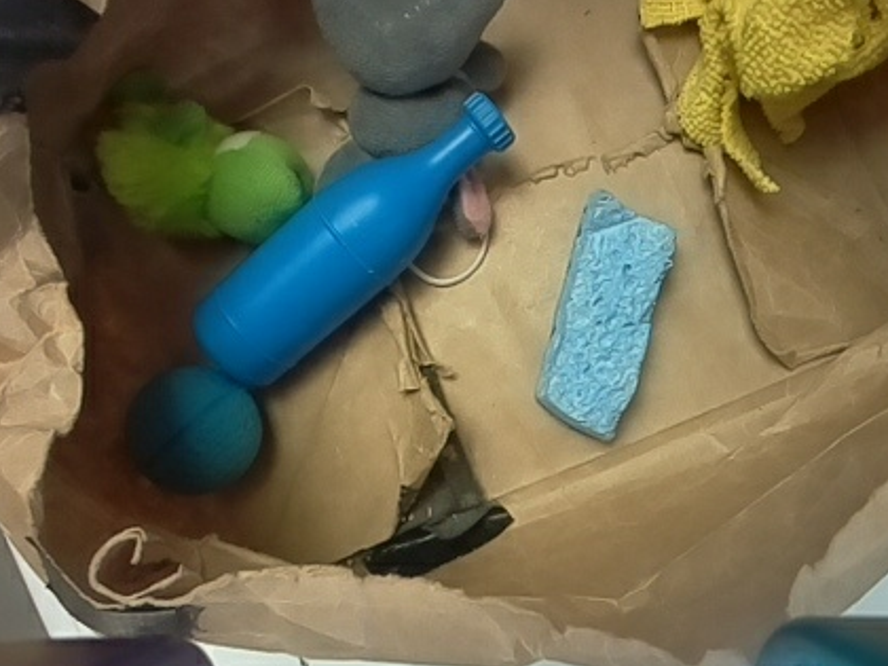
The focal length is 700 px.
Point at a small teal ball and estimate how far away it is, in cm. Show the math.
Position in the image: (195, 428)
Endpoints: (135, 399), (252, 464)
Span in pixels = √((252 − 135)² + (464 − 399)²) = 134 px
Actual span ≈ 4.0 cm
Distance from the camera = focal length × actual span / span in pixels = 700 × 4.0 / 134 = 20.9 cm
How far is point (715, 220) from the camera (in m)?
0.222
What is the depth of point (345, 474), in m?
0.229
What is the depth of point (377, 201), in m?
0.197
